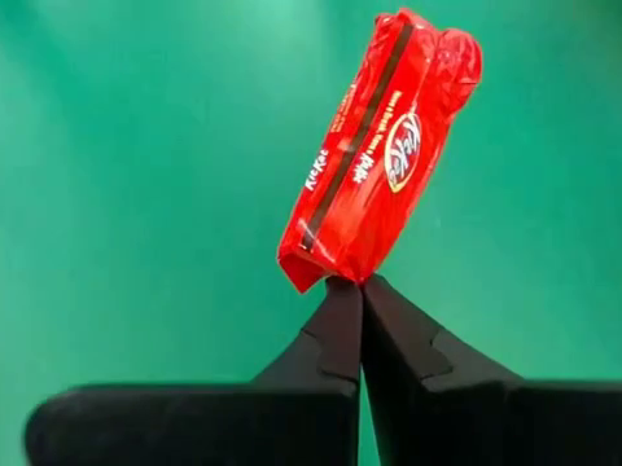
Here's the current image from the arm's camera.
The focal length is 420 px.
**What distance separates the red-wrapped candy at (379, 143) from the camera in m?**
0.102 metres

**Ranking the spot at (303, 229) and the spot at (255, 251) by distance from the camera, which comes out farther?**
the spot at (255, 251)

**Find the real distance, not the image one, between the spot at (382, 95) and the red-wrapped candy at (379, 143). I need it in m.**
0.013 metres

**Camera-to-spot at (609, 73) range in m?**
0.265 metres

